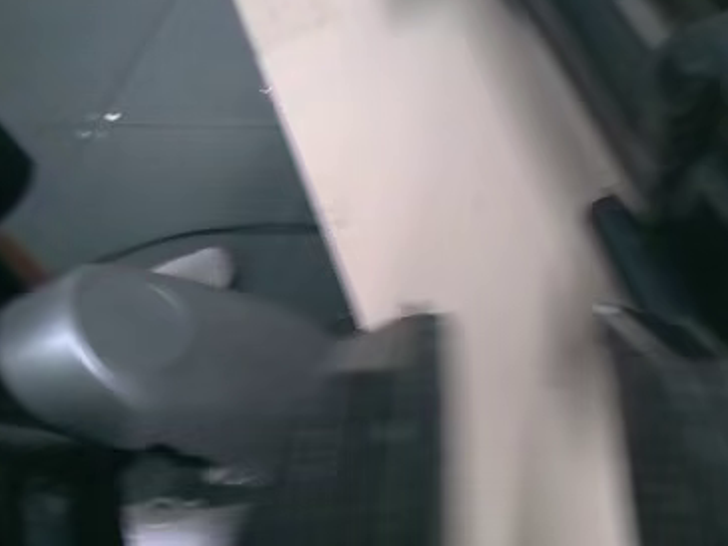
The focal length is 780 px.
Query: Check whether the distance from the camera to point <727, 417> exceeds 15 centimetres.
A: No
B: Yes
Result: A
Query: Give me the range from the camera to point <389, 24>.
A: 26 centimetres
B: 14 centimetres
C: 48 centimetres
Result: A
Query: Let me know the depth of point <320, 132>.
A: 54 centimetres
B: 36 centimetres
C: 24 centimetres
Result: C
